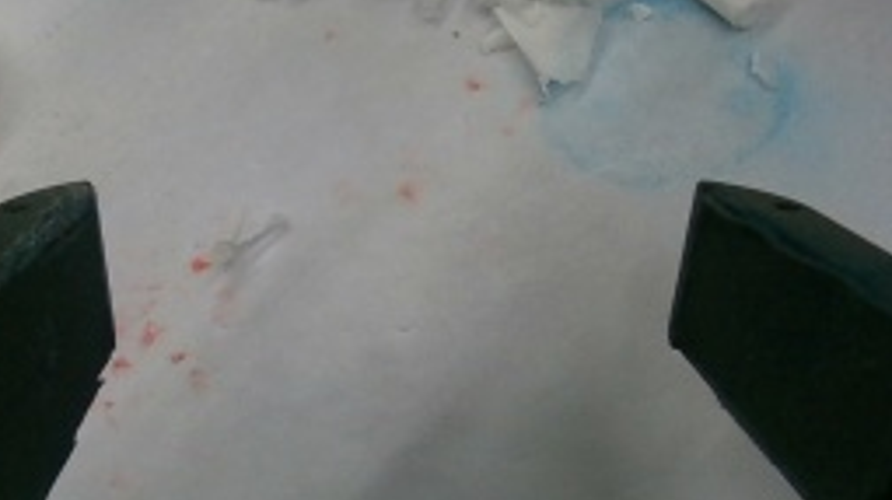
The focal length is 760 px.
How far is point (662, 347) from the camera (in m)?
0.123
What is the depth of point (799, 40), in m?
0.144
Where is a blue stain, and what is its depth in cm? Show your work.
Position in the image: (676, 110)
Edge pixels: (596, 57), (749, 156)
Span in pixels = sqrt((749 - 596)^2 + (156 - 57)^2) = 182 px
True span: about 3.7 cm
Depth = focal length * true span / span in pixels = 760 * 3.7 / 182 = 15.5 cm
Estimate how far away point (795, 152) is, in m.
0.133
